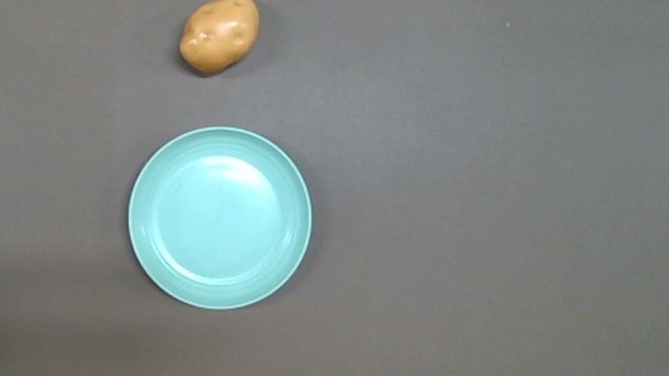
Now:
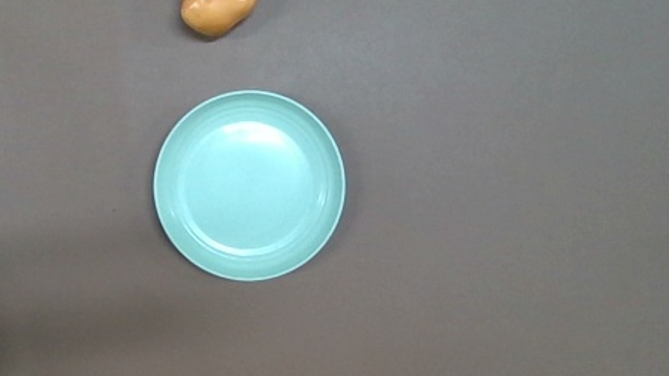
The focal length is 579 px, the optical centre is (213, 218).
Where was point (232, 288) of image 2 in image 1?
[191, 313]
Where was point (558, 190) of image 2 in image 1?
[507, 263]
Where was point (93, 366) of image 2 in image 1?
[44, 371]
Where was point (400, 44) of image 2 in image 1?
[378, 106]
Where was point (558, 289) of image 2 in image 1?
[497, 356]
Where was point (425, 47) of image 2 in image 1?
[401, 112]
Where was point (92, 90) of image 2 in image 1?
[84, 105]
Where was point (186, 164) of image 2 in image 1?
[163, 188]
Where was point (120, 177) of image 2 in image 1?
[99, 191]
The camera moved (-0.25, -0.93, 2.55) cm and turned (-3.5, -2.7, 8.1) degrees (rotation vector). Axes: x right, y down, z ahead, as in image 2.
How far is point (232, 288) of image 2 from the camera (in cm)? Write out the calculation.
In image 1: (191, 313)
Lens distortion: small
With the camera's turn undone = (191, 313) rotated by (3.5, 2.7, -8.1) degrees = (229, 277)
Shift in y = 277 - 288 = -11 px
Pixels from centre = 277 - 218 = 59 px
Depth = (focal length * move down - pixels from centre * move ahead) / shift = (579 * (-0.93) - 59 * 2.55) / (-11) = (-538.47 - 150.45) / (-11) = -688.92 / (-11) = 62.6 cm
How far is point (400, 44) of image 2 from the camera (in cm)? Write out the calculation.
In image 1: (378, 106)
Lens distortion: small
With the camera's turn undone = (378, 106) rotated by (3.5, 2.7, -8.1) degrees = (390, 42)
Shift in x = 390 - 400 = -10 px
Pixels from centre = 390 - 213 = 177 px
Depth = (focal length * move right - pixels from centre * move ahead) / shift = (579 * (-0.25) - 177 * 2.55) / (-10) = (-144.75 - 451.35) / (-10) = -596.1 / (-10) = 59.6 cm
